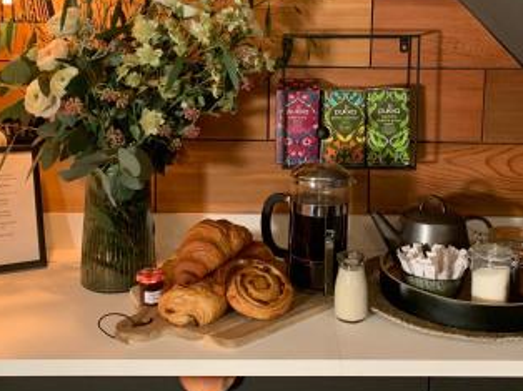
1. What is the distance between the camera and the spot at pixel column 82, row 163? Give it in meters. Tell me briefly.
Maybe 1.50 m.
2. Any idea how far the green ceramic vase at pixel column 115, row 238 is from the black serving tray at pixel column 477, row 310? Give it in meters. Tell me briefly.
Somewhere around 0.60 m.
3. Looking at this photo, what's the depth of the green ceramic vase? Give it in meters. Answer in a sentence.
I'd estimate 1.59 m.
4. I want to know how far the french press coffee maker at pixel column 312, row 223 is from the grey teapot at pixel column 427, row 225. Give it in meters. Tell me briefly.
0.19 m or so.
